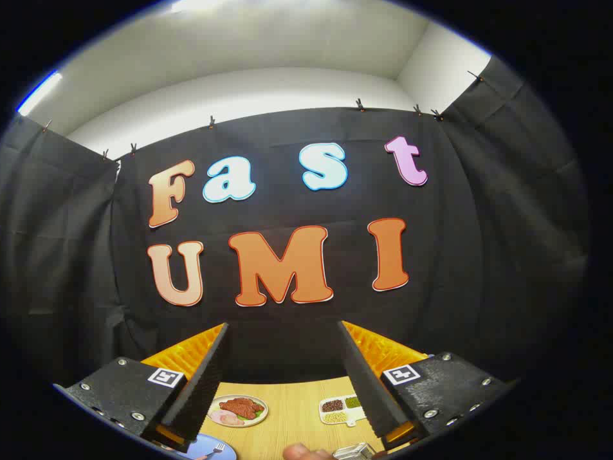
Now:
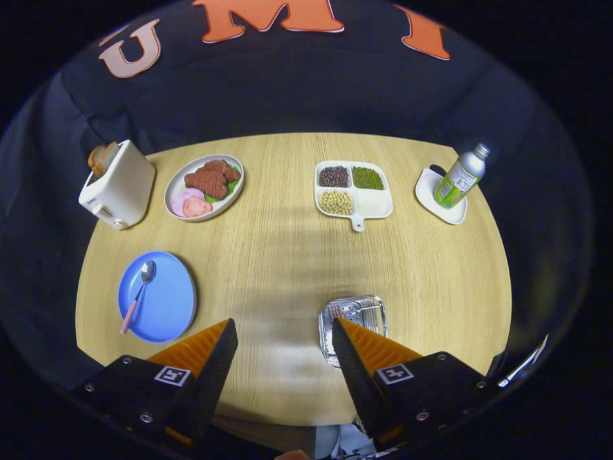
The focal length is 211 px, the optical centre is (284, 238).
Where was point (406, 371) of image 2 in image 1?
on the gripper
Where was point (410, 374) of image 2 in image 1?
on the gripper
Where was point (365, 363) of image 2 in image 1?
on the gripper
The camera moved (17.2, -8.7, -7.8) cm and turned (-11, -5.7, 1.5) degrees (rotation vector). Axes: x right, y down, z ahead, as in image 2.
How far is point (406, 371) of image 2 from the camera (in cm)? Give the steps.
Match in image 1: it moves with the camera, so can't triangulate
Depth ≈ 6.2 cm
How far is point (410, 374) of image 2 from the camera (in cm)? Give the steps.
Match in image 1: it moves with the camera, so can't triangulate
Depth ≈ 5.9 cm
